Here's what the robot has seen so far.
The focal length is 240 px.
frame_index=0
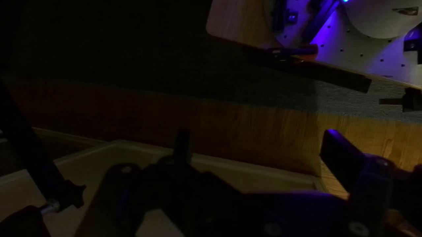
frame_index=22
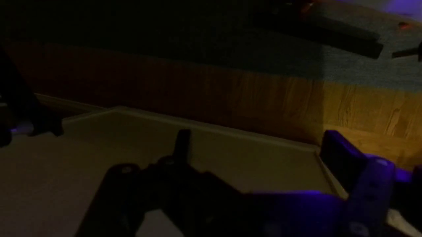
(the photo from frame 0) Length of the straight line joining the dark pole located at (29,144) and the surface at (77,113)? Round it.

Roughly 1.7 metres

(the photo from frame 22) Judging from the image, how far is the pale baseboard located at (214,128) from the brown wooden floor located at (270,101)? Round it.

Roughly 0.4 metres

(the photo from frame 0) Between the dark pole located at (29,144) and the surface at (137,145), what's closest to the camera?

The dark pole located at (29,144)

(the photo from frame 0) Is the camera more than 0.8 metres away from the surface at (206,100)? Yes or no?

Yes

